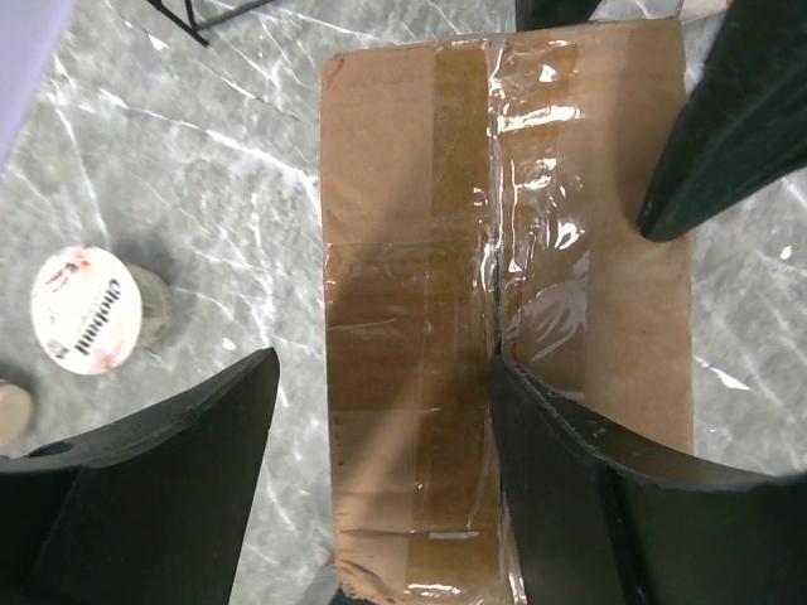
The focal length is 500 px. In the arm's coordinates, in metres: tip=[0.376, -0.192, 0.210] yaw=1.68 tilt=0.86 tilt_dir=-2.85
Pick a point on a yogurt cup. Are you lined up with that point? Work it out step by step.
Yogurt cup: pixel (98, 308)
Going straight down, the gripper lands at: (382, 364)
Error right in the picture ≈ -0.258 m
Error up in the picture ≈ 0.005 m
Picture right, in the arm's axes = (cos(yaw), sin(yaw)) = (cos(1.68), sin(1.68)) = (-0.109, 0.994)
Picture up, in the arm's axes = (-sin(yaw), cos(yaw)) = (-0.994, -0.109)
Move = error right × picture right + error up × picture up = -0.258 × (-0.109, 0.994) + 0.005 × (-0.994, -0.109) = (0.023, -0.257) m
Target = tip + move = (0.376, -0.192) + (0.023, -0.257) = (0.399, -0.449) m
Length of the move = √(0.023² + (-0.257)²) = 0.258 m
Lined up (within 0.02 m)? 0.258 ≥ 0.02, so no
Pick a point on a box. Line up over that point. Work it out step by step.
Box: pixel (488, 163)
Going straight down, the gripper lands at: (382, 364)
Error right in the picture ≈ 0.031 m
Error up in the picture ≈ 0.058 m
Picture right, in the arm's axes = (cos(yaw), sin(yaw)) = (cos(1.68), sin(1.68)) = (-0.109, 0.994)
Picture up, in the arm's axes = (-sin(yaw), cos(yaw)) = (-0.994, -0.109)
Move = error right × picture right + error up × picture up = 0.031 × (-0.109, 0.994) + 0.058 × (-0.994, -0.109) = (-0.061, 0.024) m
Target = tip + move = (0.376, -0.192) + (-0.061, 0.024) = (0.315, -0.168) m
Length of the move = √((-0.061)² + 0.024²) = 0.066 m
Lined up before moving (within 0.02 m)? 0.066 ≥ 0.02, so no
